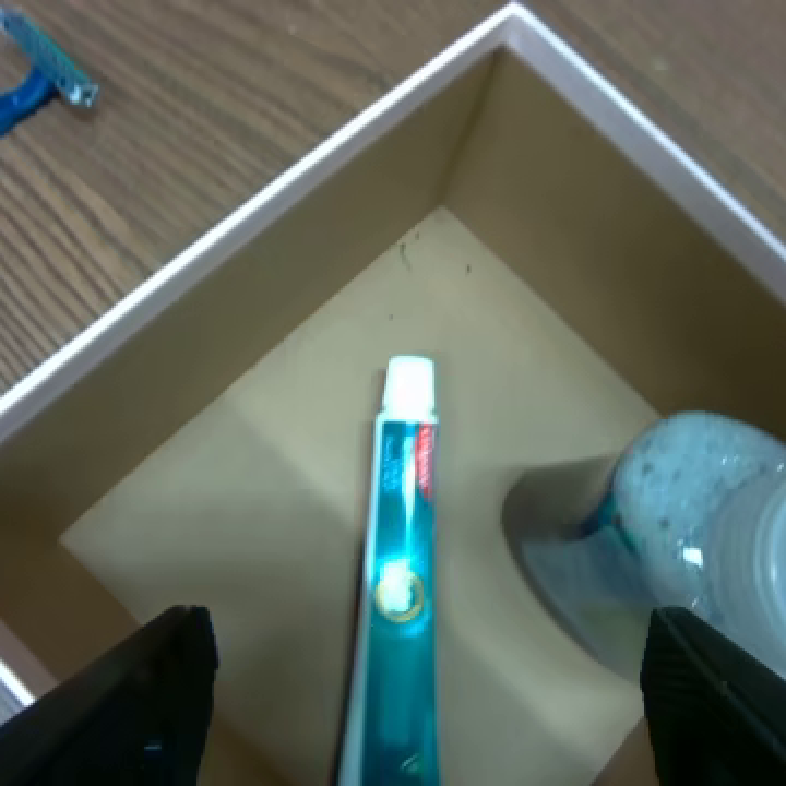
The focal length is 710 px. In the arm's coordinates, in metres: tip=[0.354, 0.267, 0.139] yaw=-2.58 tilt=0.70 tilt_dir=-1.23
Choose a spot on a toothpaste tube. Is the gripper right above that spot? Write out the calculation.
Toothpaste tube: at (391, 712)
Where the gripper would land: (340, 603)
Error right in the image ≈ 0.015 m
Error up in the image ≈ -0.029 m
Image right, in the arm's axes = (cos(yaw), sin(yaw)) = (cos(-2.58), sin(-2.58)) = (-0.846, -0.533)
Image up, in the arm's axes = (-sin(yaw), cos(yaw)) = (0.533, -0.846)
Move = error right × image right + error up × image up = 0.015 × (-0.846, -0.533) + (-0.029) × (0.533, -0.846) = (-0.028, 0.017) m
New position = tip + move = (0.354, 0.267) + (-0.028, 0.017) = (0.326, 0.284) m
Distance to move = √((-0.028)² + 0.017²) = 0.033 m
Lined up (within 0.02 m)? 0.033 ≥ 0.02, so no
